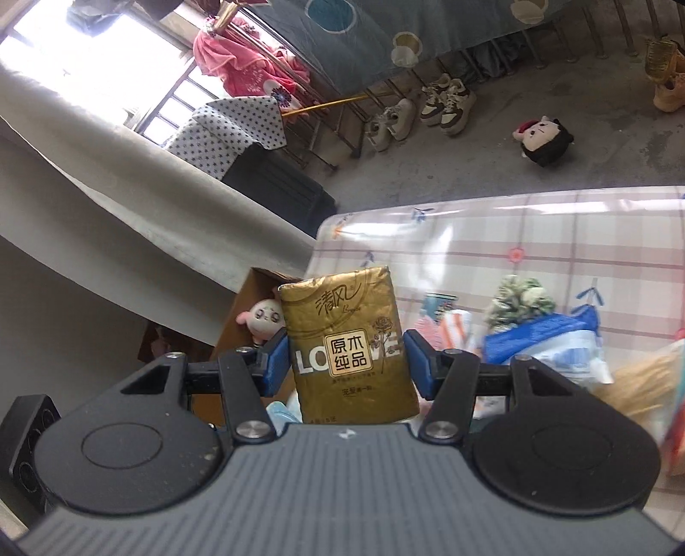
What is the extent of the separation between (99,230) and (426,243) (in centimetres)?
103.1

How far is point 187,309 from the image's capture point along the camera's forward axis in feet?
3.438

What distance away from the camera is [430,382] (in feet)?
0.287

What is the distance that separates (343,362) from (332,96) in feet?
6.825

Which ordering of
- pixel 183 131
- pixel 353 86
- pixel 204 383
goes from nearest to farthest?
pixel 204 383
pixel 183 131
pixel 353 86

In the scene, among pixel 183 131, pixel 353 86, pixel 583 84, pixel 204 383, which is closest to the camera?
pixel 204 383

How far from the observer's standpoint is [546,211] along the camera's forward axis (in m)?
0.363

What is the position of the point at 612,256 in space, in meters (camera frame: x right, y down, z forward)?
(0.308, -0.010, 0.276)

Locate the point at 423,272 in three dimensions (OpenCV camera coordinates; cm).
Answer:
(11.8, 1.1, 48.6)

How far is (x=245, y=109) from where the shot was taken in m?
1.299

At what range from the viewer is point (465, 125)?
1182 millimetres

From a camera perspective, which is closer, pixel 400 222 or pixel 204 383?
pixel 204 383

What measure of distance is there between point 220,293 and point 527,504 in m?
1.182

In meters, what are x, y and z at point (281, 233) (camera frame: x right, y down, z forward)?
(-0.257, -0.126, 1.238)

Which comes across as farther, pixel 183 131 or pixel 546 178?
pixel 183 131

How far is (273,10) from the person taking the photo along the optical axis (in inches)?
48.74

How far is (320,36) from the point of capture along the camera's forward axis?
4.358ft

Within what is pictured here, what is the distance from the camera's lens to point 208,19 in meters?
1.477

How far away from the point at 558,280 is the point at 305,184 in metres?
1.334

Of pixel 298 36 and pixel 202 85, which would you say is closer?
pixel 298 36

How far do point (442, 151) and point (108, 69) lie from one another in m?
2.303

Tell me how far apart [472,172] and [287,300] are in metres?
1.136

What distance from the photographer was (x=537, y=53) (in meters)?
0.933
